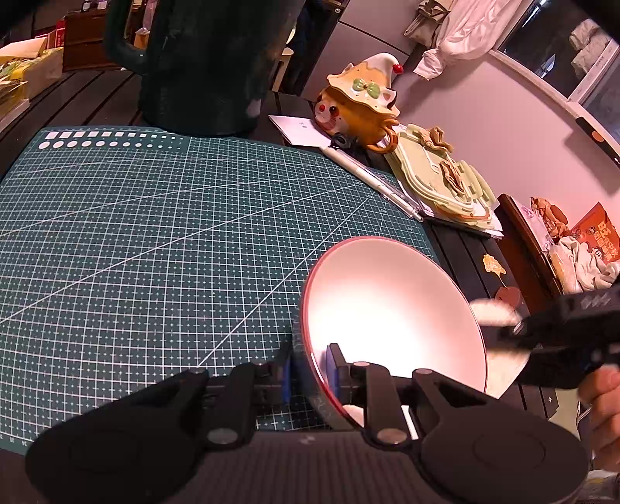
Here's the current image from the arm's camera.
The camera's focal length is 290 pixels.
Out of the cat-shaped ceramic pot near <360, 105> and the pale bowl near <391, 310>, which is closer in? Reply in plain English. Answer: When the cat-shaped ceramic pot near <360, 105> and the pale bowl near <391, 310> are compared by distance to the camera, the closer is the pale bowl.
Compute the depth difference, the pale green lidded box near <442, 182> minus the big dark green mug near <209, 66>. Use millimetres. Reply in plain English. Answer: Depth-wise, the pale green lidded box near <442, 182> exceeds the big dark green mug near <209, 66> by 164 millimeters.
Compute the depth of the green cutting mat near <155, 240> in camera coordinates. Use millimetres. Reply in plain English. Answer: The green cutting mat near <155, 240> sits 175 millimeters from the camera.
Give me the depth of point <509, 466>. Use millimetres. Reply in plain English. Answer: From the viewpoint of this photo, point <509, 466> is 40 millimeters away.
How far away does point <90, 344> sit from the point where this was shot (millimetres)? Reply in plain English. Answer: Point <90, 344> appears at a camera distance of 125 millimeters.
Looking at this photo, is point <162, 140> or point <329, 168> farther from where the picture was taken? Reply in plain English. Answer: Seen from the camera, of point <162, 140> and point <329, 168> the further one is point <329, 168>.
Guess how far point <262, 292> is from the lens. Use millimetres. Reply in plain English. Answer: The estimated depth of point <262, 292> from the camera is 188 millimeters.
